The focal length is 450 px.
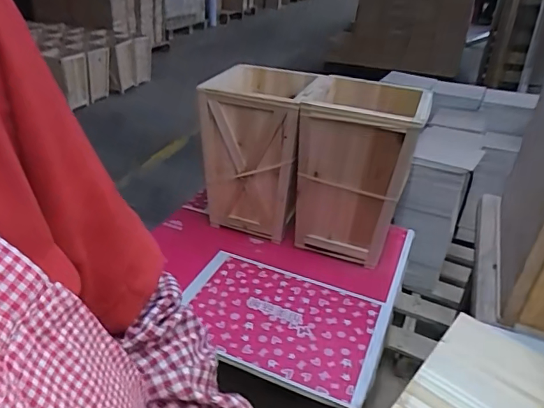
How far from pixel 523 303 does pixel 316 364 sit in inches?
15.37

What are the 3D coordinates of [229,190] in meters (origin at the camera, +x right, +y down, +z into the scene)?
(-0.107, -0.034, 1.121)

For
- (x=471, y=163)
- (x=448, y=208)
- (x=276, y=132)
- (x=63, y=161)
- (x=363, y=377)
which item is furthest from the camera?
(x=471, y=163)

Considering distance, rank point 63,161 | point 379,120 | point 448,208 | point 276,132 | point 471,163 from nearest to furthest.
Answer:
point 63,161, point 379,120, point 276,132, point 448,208, point 471,163

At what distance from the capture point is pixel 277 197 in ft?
3.598

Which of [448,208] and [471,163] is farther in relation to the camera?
[471,163]

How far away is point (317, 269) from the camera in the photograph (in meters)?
1.075

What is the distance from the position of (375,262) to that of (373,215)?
0.422ft

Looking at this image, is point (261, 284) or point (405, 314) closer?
point (261, 284)

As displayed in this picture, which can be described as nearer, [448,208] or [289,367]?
[289,367]

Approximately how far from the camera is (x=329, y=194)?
1.037 m

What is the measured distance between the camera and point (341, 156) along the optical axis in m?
1.042

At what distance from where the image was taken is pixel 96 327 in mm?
192

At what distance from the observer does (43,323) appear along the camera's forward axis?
0.164m

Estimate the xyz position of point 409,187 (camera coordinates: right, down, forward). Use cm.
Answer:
(40.2, -4.9, 135.4)

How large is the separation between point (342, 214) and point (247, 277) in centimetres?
26.3

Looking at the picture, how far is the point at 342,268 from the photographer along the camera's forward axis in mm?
1083

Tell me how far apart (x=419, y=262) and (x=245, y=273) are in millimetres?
709

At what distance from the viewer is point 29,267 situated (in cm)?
16.4

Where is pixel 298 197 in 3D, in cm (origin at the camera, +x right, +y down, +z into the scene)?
(6.3, -1.6, 107.9)

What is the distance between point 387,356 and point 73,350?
1.301 meters

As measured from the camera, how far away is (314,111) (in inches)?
37.07

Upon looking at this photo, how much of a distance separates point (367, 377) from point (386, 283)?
269 millimetres
